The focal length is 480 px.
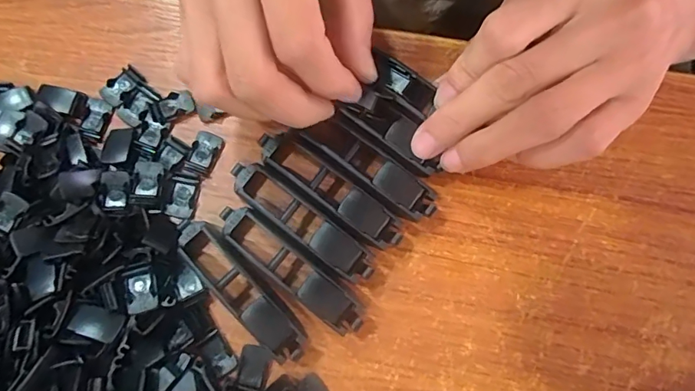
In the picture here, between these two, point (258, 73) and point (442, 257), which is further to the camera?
point (442, 257)

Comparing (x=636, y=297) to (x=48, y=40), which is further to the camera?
(x=48, y=40)

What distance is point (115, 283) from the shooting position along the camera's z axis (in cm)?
19.9

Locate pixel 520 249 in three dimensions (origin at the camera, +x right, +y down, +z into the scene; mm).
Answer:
(75, 23, 210)

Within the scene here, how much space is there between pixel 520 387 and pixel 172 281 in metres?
0.153

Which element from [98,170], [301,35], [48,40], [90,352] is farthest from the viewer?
[48,40]

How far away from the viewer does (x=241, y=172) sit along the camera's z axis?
8.49 inches

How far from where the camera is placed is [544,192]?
21.4 centimetres

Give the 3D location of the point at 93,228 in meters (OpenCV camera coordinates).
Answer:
(-0.106, 0.014, 0.202)

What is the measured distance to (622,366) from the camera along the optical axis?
198 mm

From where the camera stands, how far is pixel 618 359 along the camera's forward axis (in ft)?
0.652

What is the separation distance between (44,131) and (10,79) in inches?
1.57

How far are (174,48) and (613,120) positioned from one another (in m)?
0.197

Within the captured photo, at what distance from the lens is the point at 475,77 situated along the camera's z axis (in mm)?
188

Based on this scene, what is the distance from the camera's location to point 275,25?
0.527 feet

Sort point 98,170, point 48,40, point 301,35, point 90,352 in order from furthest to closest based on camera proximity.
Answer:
1. point 48,40
2. point 98,170
3. point 90,352
4. point 301,35

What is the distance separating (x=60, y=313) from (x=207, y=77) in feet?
0.364

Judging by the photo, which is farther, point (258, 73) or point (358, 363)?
point (358, 363)

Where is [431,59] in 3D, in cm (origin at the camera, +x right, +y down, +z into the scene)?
(4.0, -6.5, 23.1)

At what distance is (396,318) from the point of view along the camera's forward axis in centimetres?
20.8

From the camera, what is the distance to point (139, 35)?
0.784ft

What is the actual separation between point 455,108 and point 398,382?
0.379ft

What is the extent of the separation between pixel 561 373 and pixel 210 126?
0.618ft
